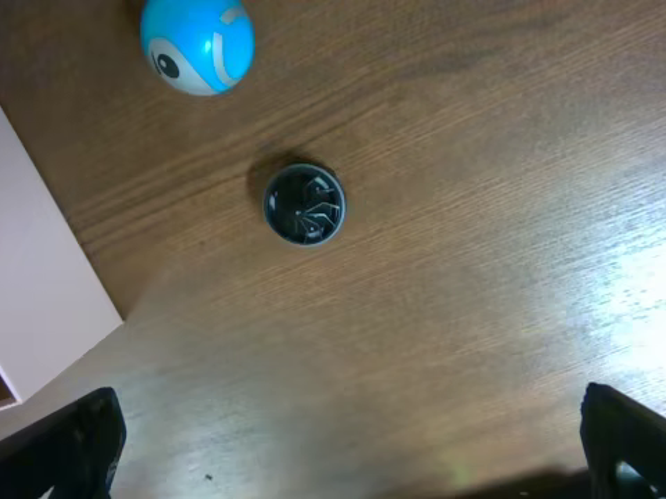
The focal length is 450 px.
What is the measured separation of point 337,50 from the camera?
274 millimetres

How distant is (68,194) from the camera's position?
0.325 m

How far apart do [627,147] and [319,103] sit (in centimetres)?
19.2

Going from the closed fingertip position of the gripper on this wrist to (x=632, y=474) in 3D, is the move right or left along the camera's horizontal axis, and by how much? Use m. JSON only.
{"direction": "right", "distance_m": 0.051}

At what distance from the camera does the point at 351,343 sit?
1.096ft

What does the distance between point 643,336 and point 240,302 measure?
0.285 metres

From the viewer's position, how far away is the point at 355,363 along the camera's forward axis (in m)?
0.339

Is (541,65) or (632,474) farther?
(541,65)

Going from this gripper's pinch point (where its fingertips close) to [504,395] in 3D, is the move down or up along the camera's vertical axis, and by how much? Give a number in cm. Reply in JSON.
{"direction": "down", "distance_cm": 7.4}

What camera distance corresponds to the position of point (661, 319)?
0.300 meters

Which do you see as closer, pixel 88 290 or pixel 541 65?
pixel 541 65

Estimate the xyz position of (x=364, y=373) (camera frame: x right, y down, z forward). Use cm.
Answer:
(2.4, 9.4, 34.1)

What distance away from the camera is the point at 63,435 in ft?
0.259

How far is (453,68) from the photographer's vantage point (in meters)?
0.269

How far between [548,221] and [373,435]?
0.688 ft

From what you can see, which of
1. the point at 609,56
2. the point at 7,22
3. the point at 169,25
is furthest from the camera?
the point at 7,22

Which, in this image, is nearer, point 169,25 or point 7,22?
point 169,25

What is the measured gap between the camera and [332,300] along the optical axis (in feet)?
1.067

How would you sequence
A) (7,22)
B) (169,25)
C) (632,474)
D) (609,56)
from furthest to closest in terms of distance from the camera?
1. (7,22)
2. (609,56)
3. (169,25)
4. (632,474)

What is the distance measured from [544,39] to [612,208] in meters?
0.113

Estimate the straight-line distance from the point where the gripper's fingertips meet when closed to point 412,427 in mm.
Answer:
283

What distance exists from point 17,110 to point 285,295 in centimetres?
22.5

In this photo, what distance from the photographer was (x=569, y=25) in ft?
0.833

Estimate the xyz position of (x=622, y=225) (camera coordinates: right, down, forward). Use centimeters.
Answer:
(18.6, -1.6, 28.4)

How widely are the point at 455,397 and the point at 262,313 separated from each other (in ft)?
0.517

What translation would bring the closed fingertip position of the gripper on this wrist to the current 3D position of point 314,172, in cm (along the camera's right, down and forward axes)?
(-1.3, -8.2, 18.1)

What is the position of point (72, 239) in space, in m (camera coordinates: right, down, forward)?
(-0.189, -0.008, 0.328)
